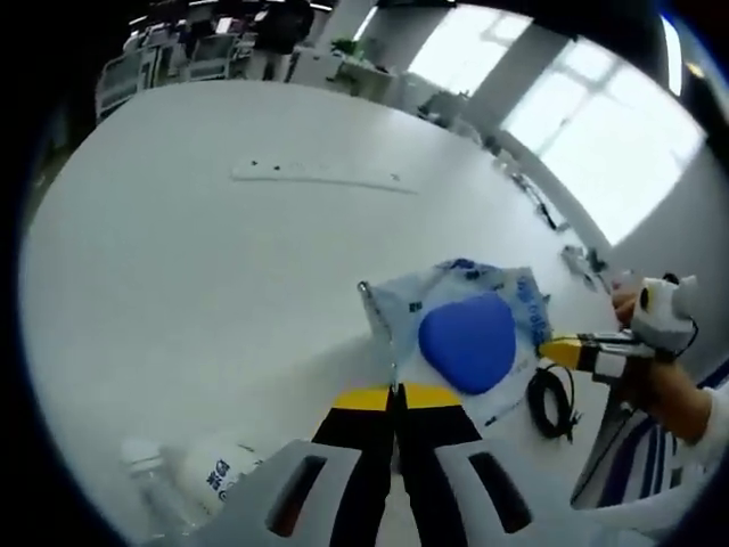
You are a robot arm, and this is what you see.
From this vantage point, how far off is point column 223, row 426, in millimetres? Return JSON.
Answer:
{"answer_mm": 111}
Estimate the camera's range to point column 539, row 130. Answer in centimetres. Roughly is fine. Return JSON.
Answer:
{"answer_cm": 174}
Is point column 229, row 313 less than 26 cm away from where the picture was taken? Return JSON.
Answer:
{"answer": true}
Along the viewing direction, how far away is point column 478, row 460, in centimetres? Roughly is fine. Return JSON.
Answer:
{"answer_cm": 5}
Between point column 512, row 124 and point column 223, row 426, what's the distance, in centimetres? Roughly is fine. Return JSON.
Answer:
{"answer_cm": 293}
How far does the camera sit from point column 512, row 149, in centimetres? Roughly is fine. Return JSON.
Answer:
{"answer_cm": 202}
